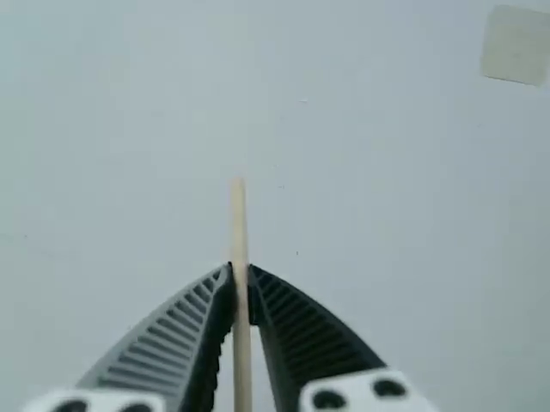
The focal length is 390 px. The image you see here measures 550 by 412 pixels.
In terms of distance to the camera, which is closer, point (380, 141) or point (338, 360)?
point (338, 360)

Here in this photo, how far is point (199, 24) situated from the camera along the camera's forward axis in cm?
33.3

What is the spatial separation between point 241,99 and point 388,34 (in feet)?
0.47

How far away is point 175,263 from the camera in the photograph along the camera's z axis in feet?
1.16

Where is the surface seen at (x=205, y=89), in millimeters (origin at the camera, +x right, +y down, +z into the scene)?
(-59, -102, 339)

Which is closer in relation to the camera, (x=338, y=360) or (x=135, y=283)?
(x=338, y=360)

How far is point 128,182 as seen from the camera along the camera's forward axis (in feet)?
1.13

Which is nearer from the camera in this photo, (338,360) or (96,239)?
(338,360)

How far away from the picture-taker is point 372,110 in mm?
352

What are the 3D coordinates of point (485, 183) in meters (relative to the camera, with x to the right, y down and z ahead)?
(0.201, -0.022, 0.368)

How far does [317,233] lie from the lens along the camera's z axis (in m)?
0.36

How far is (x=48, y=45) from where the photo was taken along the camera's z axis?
325 millimetres

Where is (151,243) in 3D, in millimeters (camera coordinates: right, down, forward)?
(-110, 33, 351)

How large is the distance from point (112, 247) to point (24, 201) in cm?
8.4

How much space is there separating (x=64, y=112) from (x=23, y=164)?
5.8 cm

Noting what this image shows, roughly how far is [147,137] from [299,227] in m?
0.16

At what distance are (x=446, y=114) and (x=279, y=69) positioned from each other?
15.8cm

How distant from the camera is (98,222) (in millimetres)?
346

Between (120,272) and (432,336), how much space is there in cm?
30.3

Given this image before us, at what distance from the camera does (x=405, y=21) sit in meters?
0.34

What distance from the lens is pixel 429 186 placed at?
1.194 feet
